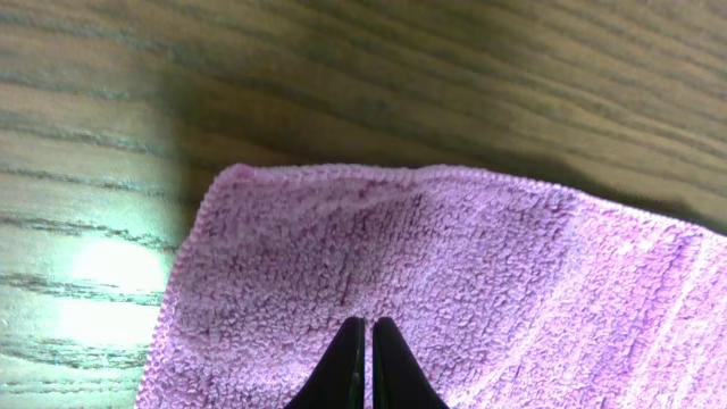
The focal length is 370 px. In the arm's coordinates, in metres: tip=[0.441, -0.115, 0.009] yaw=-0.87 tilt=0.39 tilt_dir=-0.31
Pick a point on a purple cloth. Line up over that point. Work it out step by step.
Purple cloth: pixel (549, 289)
Spot straight below the gripper: (346, 306)
Error right in the picture ≈ 0.073 m
Error up in the picture ≈ -0.004 m
Picture right, in the arm's axes = (cos(yaw), sin(yaw)) = (cos(-0.87), sin(-0.87)) = (0.645, -0.764)
Picture up, in the arm's axes = (-sin(yaw), cos(yaw)) = (0.764, 0.645)
Move = error right × picture right + error up × picture up = 0.073 × (0.645, -0.764) + (-0.004) × (0.764, 0.645) = (0.044, -0.058) m
Goal = tip + move = (0.441, -0.115) + (0.044, -0.058) = (0.485, -0.173) m
Distance to move = √(0.044² + (-0.058)²) = 0.073 m
Lined up to begin with (within 0.02 m)? 0.073 ≥ 0.02, so no
